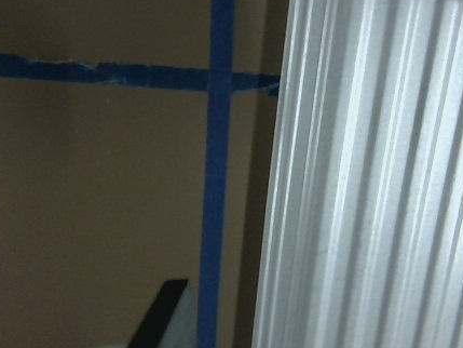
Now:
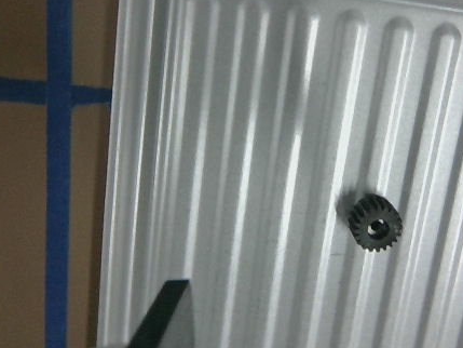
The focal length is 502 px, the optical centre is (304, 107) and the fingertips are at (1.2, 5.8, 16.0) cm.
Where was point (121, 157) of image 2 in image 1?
[284, 137]
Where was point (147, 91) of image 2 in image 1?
[303, 76]
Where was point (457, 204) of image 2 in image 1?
out of view
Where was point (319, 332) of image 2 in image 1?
[450, 294]
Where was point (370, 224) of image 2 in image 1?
out of view
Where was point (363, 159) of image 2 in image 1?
out of view
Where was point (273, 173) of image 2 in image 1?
[415, 149]
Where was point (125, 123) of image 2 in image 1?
[289, 106]
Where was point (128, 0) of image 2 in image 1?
out of view
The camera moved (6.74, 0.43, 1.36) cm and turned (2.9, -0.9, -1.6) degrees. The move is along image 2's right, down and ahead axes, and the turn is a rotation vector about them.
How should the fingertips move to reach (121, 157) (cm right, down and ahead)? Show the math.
In image 1: (284, 137)
Lens distortion: small
Corrected for the turn = (284, 137) rotated by (-2.9, 0.9, 1.6) degrees = (291, 162)
Shift in x = 291 - 121 = 170 px
Pixels from centre = 291 - 304 = -13 px
Depth = (focal length · move right - pixels from centre · move ahead) / shift = (502 · 6.74 - (-13) · 1.36) / 170 = (3383.48 - (-17.68)) / 170 = 3401.16 / 170 = 20.0 cm
Right of the camera = (x - centre x) · depth / focal length = (121 - 304) · 20.0 / 502 = -7.3 cm
Down from the camera = (y - centre y) · depth / focal length = (157 - 107) · 20.0 / 502 = 2.0 cm
Offset = (right, down, depth) - fingertips = (-7.3, 2.0, 20.0) - (1.2, 5.8, 16.0) = (-8.5, -3.8, 4.0) cm
Between the fingers? no
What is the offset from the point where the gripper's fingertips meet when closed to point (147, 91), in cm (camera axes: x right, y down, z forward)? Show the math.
In image 1: (303, 76)
Lens distortion: small
Corrected for the turn = (303, 76) rotated by (-2.9, 0.9, 1.6) degrees = (311, 102)
Shift in x = 311 - 147 = 164 px
Pixels from centre = 311 - 304 = 7 px
Depth = (focal length · move right - pixels from centre · move ahead) / shift = (502 · 6.74 - 7 · 1.36) / 164 = (3383.48 - 9.52) / 164 = 3373.96 / 164 = 20.6 cm
Right of the camera = (x - centre x) · depth / focal length = (147 - 304) · 20.6 / 502 = -6.4 cm
Down from the camera = (y - centre y) · depth / focal length = (91 - 107) · 20.6 / 502 = -0.7 cm
Offset = (right, down, depth) - fingertips = (-6.4, -0.7, 20.6) - (1.2, 5.8, 16.0) = (-7.6, -6.5, 4.6) cm
Between the fingers? no
